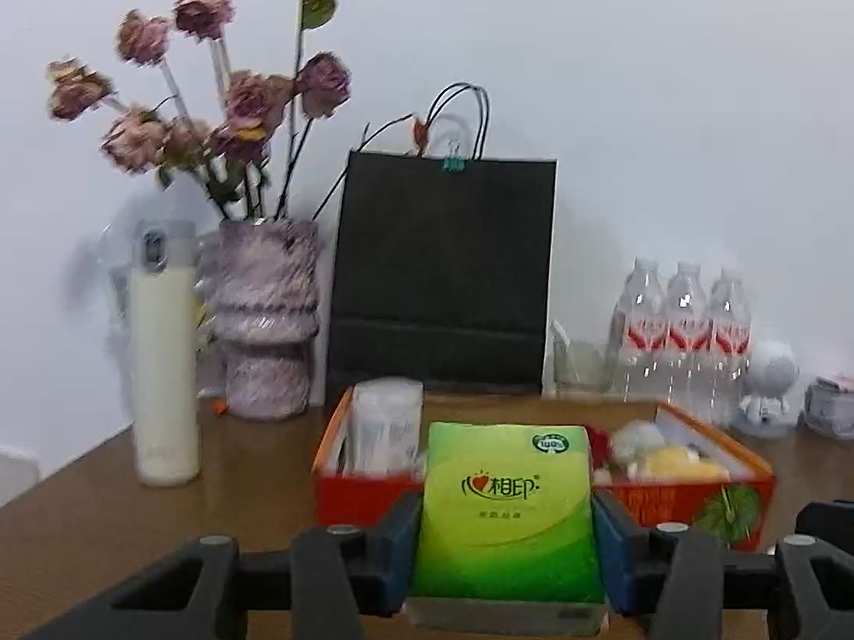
The white flask lies at roughly 427 mm from the camera.
The camera depth at the tin is 760 mm.
The physical width of the green tissue pack comes out to 40 mm.
Between the black paper bag and the red cardboard box, the one more in the foreground is the red cardboard box.
